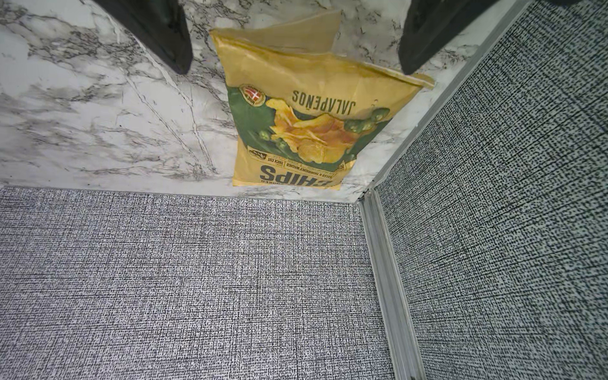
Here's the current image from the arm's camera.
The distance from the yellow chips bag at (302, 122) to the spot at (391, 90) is 96 mm.
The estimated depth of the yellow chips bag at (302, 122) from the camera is 234 mm.
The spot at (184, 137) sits 345 mm from the camera.
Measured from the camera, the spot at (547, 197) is 257 mm away.
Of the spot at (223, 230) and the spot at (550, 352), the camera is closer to the spot at (550, 352).
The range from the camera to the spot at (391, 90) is 224 mm.
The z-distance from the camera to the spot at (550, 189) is 255 mm.
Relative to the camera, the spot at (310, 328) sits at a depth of 463 mm.
